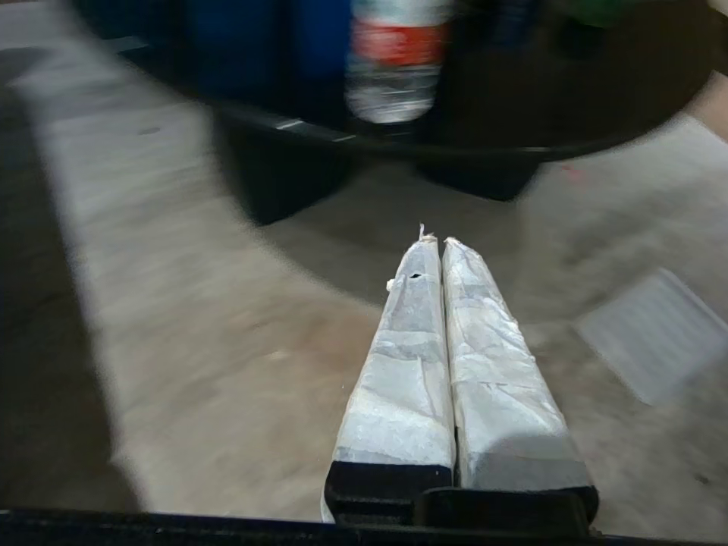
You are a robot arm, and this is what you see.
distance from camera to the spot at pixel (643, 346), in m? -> 0.853 metres
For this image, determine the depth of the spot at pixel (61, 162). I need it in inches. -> 39.3 inches
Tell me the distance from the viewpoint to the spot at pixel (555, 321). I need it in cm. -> 86.9 centimetres
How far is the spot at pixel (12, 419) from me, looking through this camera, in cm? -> 70.3 centimetres
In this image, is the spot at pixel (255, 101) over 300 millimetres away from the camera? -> yes
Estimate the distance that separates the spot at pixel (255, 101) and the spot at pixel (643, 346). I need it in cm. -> 77.6 centimetres
